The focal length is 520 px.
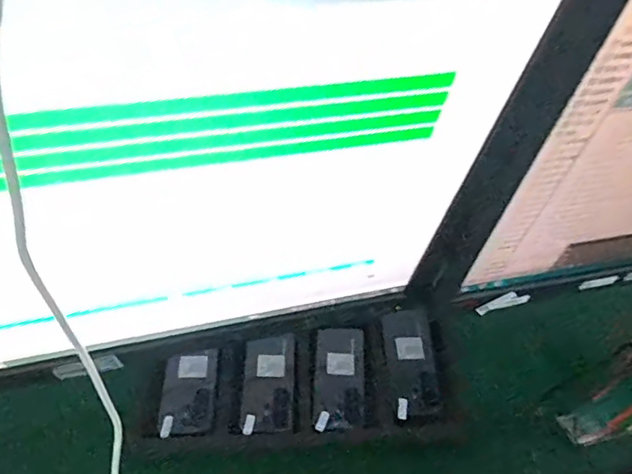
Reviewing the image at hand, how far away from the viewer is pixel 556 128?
248mm

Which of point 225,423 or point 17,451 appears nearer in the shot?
point 17,451

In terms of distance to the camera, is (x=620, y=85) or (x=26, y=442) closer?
(x=620, y=85)

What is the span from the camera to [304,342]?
832 mm

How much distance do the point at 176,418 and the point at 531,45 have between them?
0.692 meters

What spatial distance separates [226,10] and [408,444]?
67.2 centimetres

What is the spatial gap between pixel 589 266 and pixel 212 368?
0.570 m

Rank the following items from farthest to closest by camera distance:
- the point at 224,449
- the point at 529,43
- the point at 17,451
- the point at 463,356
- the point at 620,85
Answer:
the point at 463,356 > the point at 224,449 > the point at 17,451 > the point at 620,85 > the point at 529,43

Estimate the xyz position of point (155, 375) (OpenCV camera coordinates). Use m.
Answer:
(-0.237, 0.204, 0.765)

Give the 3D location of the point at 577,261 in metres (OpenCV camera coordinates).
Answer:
(0.188, 0.017, 0.373)

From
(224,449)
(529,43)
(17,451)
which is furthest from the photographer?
(224,449)

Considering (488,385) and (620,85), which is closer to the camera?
(620,85)

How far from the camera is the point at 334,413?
0.765m

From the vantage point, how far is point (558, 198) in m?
0.306

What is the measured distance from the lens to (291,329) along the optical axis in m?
0.835

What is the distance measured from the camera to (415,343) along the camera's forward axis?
0.825m

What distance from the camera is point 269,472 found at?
2.273 ft

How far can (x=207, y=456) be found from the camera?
2.301ft

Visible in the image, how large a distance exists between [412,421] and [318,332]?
197 mm

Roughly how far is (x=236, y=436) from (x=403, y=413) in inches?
9.60

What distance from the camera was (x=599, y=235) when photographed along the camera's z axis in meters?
0.350

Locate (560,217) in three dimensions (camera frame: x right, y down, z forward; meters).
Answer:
(0.152, -0.012, 0.323)

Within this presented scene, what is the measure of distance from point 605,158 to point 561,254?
0.328ft
